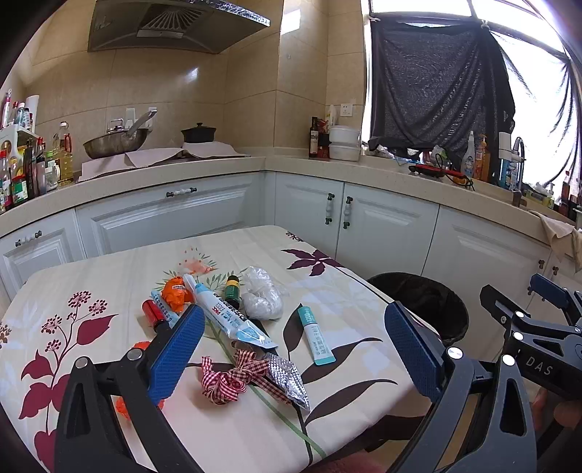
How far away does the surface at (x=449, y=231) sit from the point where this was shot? 563 mm.
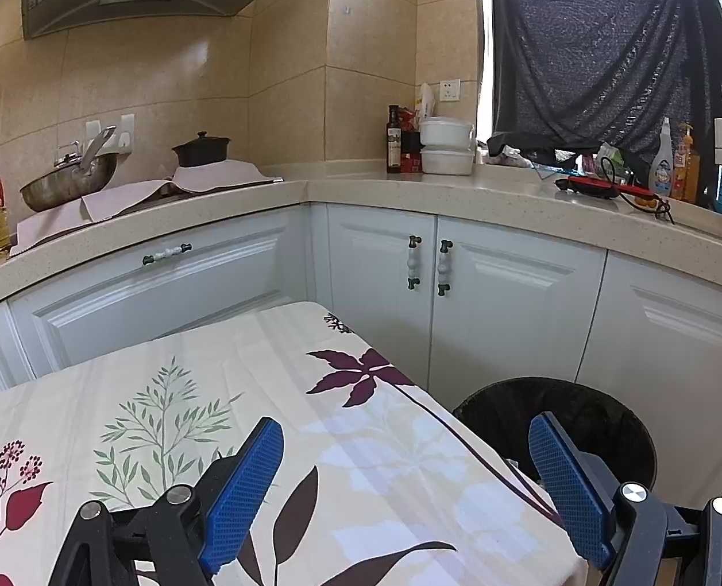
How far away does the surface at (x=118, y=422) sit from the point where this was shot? 305 mm.
